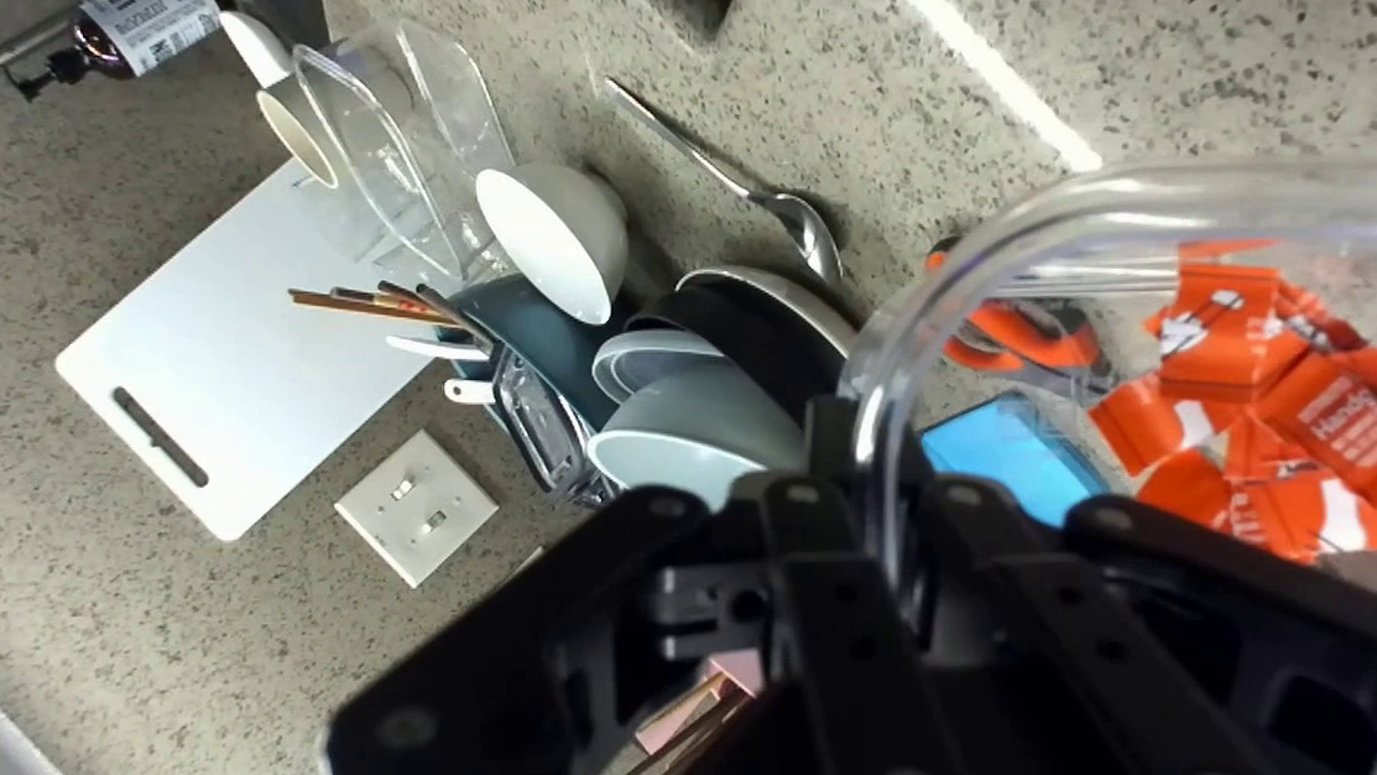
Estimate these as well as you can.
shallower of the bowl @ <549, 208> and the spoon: The spoon.
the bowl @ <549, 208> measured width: 9.8 cm.
